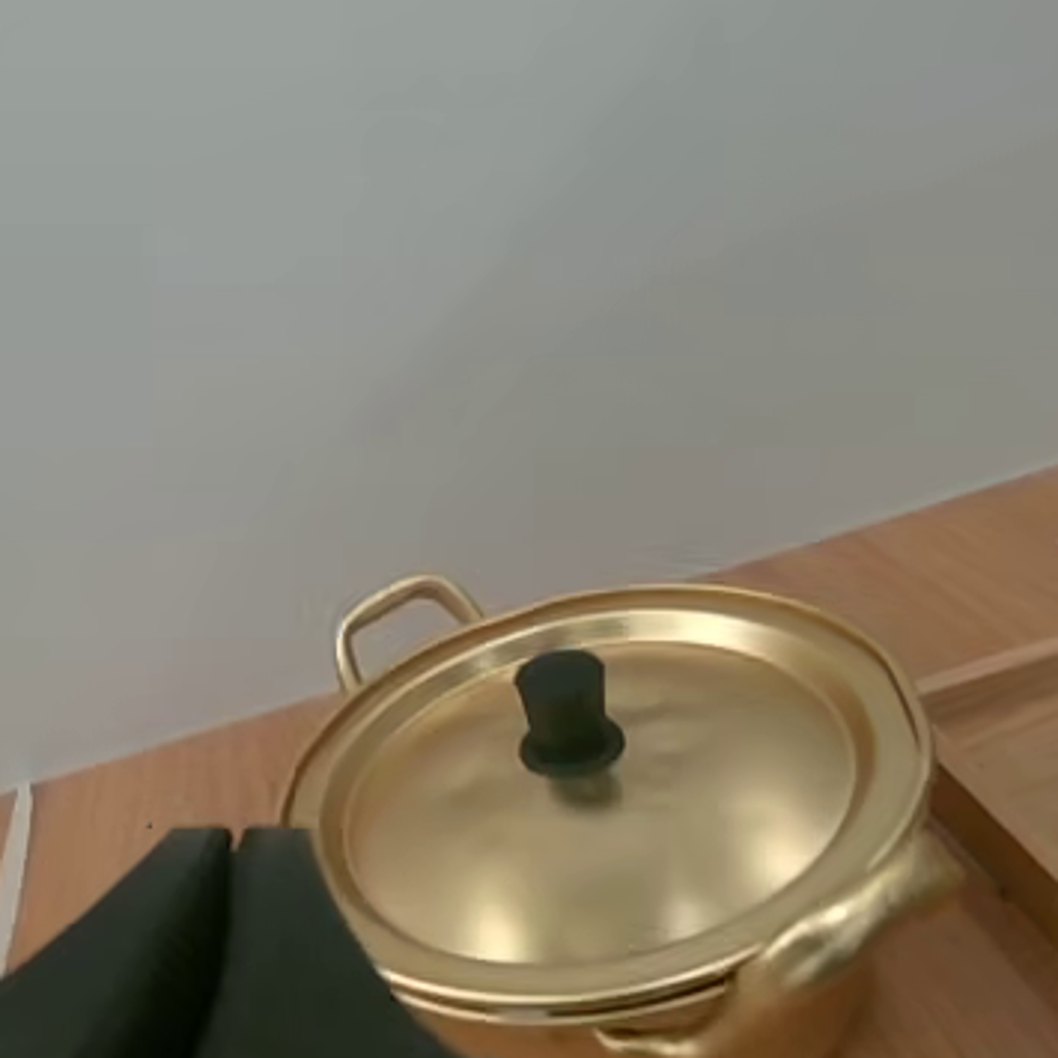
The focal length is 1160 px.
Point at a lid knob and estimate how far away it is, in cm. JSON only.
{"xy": [570, 737], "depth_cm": 29.6}
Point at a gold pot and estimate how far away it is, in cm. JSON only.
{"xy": [618, 821], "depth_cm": 28.0}
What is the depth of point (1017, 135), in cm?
45.7
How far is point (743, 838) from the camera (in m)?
0.267
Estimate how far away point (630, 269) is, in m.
0.462
